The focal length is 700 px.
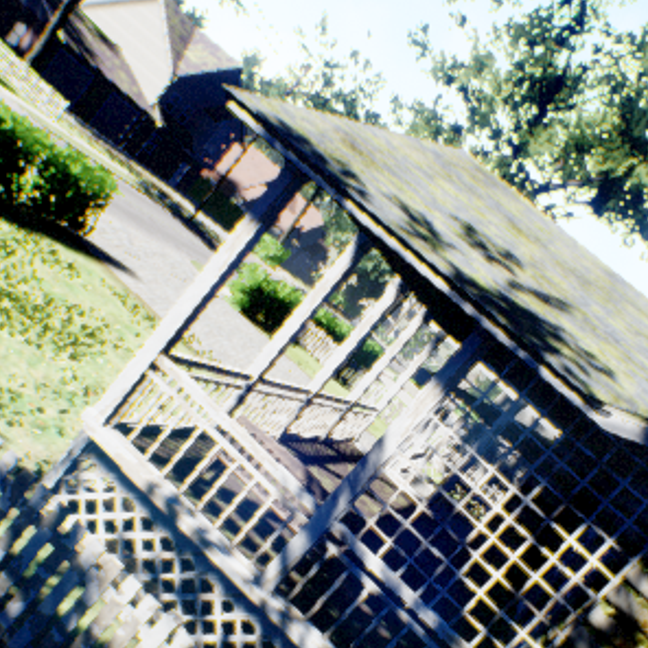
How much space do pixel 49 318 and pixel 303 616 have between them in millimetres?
8287

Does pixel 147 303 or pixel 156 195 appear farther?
pixel 156 195

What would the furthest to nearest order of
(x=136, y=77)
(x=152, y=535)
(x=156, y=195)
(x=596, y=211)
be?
(x=136, y=77), (x=156, y=195), (x=596, y=211), (x=152, y=535)

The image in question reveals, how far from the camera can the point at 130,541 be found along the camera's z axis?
26.5 ft

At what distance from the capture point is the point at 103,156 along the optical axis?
4344 cm

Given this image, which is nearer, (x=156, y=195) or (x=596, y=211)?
(x=596, y=211)

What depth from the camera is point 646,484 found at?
28.0ft

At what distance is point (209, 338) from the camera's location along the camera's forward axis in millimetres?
21134

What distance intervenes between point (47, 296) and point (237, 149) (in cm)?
6710

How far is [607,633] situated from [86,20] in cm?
5877

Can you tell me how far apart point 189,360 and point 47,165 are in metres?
11.6

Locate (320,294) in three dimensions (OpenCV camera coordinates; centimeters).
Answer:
(1, -32, 971)

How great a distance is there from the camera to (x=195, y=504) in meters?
7.60

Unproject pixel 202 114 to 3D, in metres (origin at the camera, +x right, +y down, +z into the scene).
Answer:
(-9.66, -16.68, 63.98)

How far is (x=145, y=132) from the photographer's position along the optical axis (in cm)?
6042

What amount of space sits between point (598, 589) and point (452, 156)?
278 inches

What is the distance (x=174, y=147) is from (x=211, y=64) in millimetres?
7240

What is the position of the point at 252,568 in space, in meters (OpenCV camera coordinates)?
(-0.70, 2.47, 6.81)

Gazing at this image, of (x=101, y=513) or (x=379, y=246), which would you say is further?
(x=379, y=246)

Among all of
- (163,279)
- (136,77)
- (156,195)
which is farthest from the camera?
(136,77)

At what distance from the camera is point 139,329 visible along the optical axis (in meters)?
16.6

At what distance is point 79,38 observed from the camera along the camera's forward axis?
2049 inches

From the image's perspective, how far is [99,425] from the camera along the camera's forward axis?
7.48m
